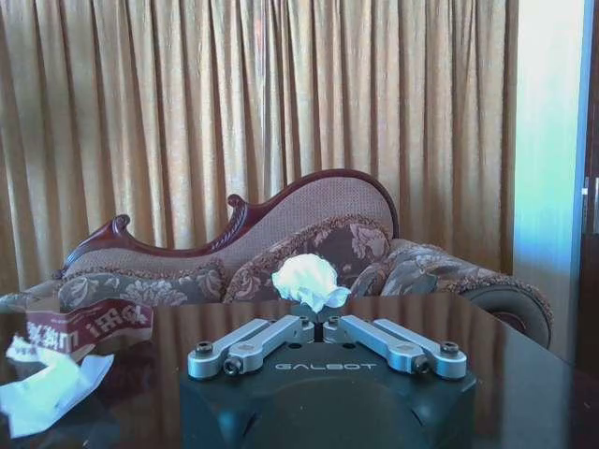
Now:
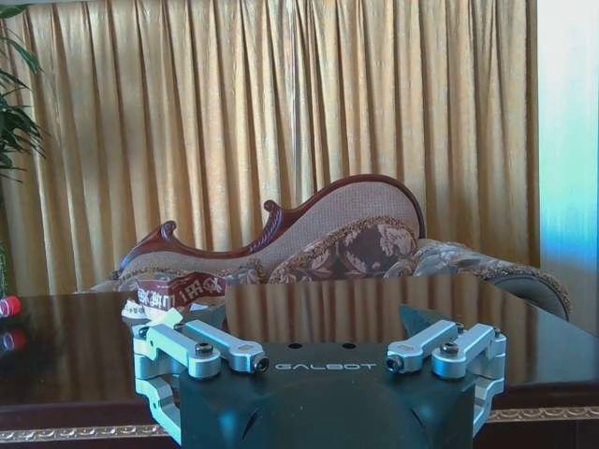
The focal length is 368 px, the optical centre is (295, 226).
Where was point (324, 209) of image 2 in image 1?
[293, 205]
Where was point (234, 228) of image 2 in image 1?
[197, 223]
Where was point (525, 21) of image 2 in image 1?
[504, 16]
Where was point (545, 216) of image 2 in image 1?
[519, 217]
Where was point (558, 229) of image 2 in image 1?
[532, 231]
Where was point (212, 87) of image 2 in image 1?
[175, 68]
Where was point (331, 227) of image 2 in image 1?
[300, 226]
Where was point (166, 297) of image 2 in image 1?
[64, 336]
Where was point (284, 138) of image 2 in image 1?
[253, 127]
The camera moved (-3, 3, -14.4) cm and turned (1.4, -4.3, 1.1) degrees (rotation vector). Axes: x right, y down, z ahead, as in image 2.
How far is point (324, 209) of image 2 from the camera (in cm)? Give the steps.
Same point in image 1: (293, 205)
Lens distortion: small
Corrected for the turn = (293, 205) rotated by (-1.4, 4.3, -1.1) degrees = (320, 214)
Shift in y = 214 - 209 = 5 px, too small to triangulate
Depth: about 194.0 cm
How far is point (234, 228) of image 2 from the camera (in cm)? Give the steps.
Same point in image 1: (197, 223)
Lens distortion: small
Corrected for the turn = (197, 223) rotated by (-1.4, 4.3, -1.1) degrees = (226, 234)
Shift in x = 226 - 234 = -8 px, too small to triangulate
Depth: about 251.6 cm
